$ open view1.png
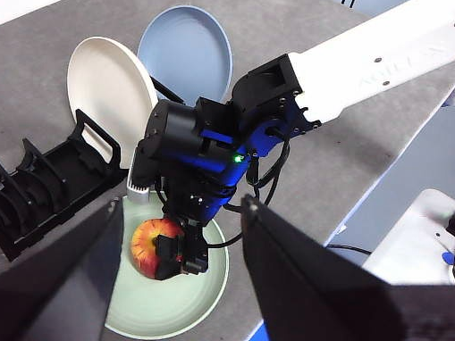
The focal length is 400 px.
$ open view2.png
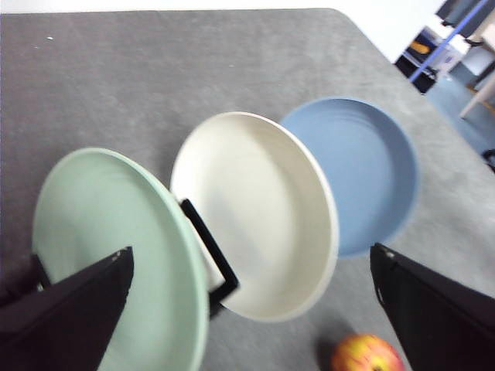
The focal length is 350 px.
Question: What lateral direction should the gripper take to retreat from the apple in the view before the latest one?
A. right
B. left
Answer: A

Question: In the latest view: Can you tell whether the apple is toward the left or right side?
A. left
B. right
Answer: B

